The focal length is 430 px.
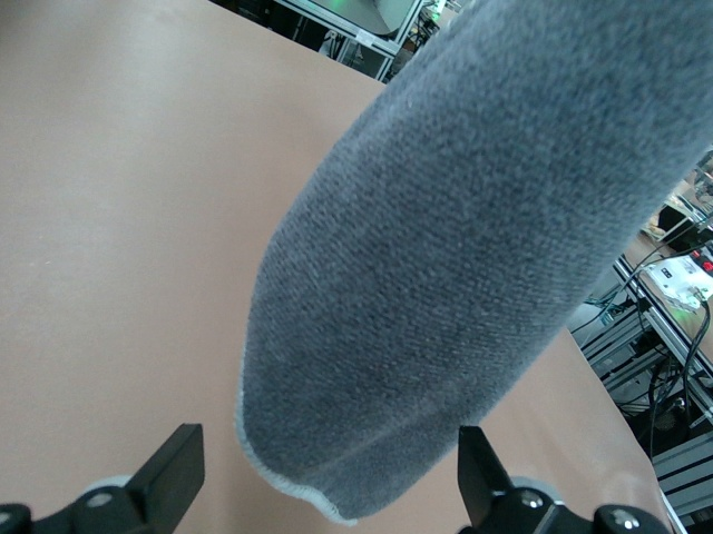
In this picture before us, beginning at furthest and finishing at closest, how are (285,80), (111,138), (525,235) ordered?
(285,80), (111,138), (525,235)

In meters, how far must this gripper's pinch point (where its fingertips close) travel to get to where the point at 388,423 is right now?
0.02

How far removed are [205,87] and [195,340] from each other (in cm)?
64.9

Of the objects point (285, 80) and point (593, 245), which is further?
point (285, 80)

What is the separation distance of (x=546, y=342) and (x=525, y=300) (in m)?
0.03

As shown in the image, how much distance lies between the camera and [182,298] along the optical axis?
518 millimetres

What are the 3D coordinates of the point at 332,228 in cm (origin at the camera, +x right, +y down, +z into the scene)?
(-0.9, -1.4, 14.3)

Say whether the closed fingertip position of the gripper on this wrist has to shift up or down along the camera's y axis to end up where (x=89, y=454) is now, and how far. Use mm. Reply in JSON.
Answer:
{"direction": "down", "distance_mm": 94}

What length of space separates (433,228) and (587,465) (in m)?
0.68

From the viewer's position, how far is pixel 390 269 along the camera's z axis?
142 mm

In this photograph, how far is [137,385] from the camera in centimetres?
42.4

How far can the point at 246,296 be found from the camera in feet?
1.86

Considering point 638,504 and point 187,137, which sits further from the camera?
point 187,137

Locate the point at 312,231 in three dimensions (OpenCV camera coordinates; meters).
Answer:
(-0.016, -0.013, 0.146)

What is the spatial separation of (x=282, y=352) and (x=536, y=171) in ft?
0.36

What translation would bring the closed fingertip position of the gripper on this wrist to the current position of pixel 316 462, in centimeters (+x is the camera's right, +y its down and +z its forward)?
(-0.8, 1.9, 1.9)

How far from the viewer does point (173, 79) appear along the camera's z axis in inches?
34.16

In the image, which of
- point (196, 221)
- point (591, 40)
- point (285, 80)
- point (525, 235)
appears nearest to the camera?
point (591, 40)

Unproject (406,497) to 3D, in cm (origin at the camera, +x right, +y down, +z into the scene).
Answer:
(5.1, 25.1, 47.6)

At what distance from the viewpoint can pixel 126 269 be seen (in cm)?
50.8

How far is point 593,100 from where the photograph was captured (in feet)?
0.36

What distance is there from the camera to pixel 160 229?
1.890ft

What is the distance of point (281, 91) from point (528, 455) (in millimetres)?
959

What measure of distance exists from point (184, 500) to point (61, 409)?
324 millimetres

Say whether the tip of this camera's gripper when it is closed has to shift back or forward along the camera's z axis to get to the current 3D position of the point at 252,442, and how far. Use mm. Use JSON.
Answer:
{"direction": "forward", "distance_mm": 24}

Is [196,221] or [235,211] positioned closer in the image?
[196,221]

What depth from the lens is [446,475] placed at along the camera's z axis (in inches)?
20.46
